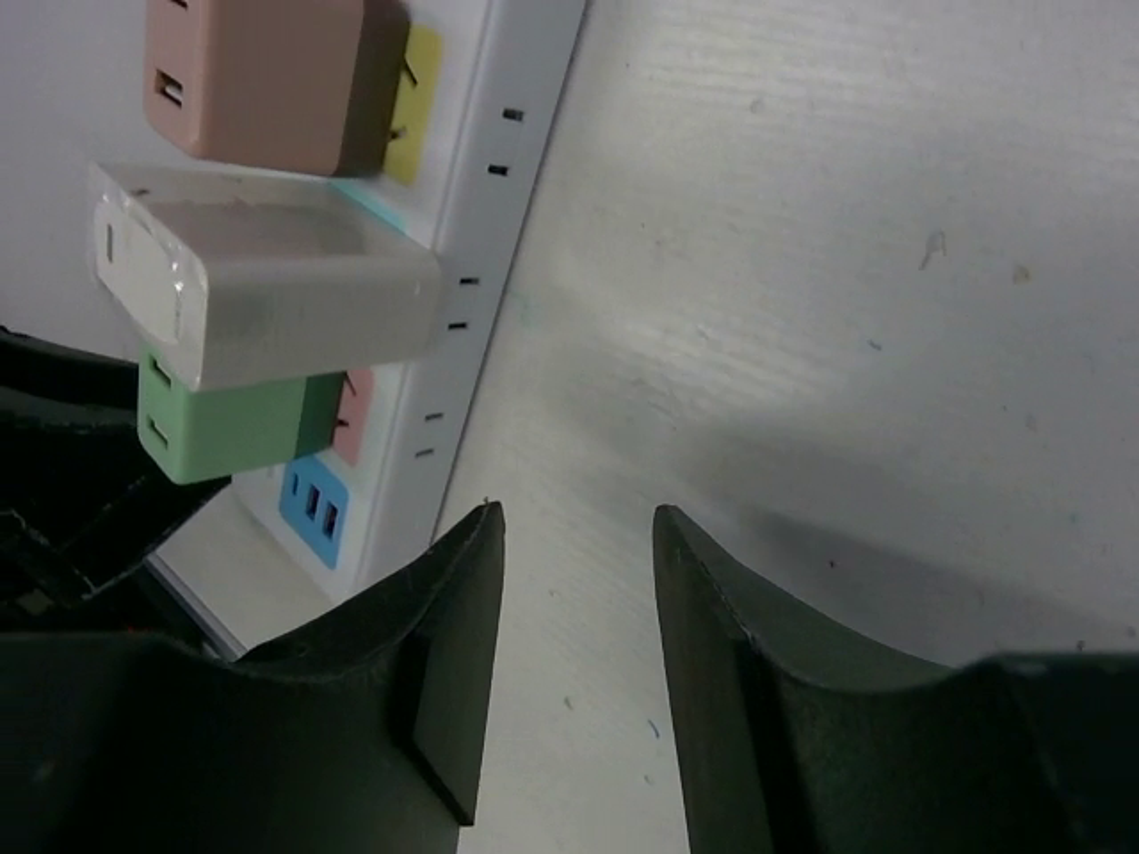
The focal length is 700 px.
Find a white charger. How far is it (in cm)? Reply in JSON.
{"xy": [255, 280], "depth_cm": 13.0}
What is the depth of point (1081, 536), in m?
0.123
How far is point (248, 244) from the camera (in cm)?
13.5
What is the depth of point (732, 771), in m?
0.071
